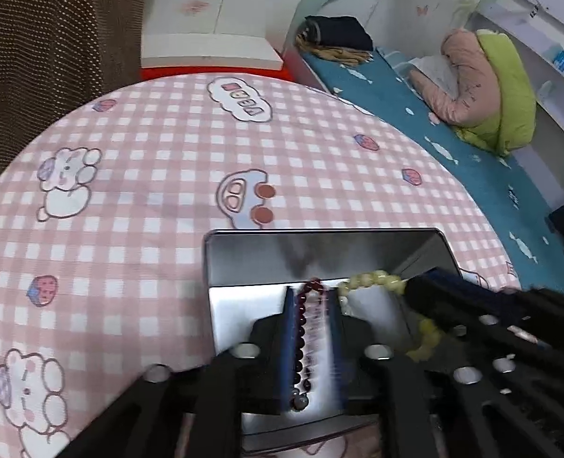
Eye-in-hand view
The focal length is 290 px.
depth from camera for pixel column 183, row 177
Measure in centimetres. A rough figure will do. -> 22
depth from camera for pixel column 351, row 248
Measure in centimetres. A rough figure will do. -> 16
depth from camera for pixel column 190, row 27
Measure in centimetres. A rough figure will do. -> 107
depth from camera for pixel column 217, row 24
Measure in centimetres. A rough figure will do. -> 111
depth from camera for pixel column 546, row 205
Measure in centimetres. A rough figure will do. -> 108
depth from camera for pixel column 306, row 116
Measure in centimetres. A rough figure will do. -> 32
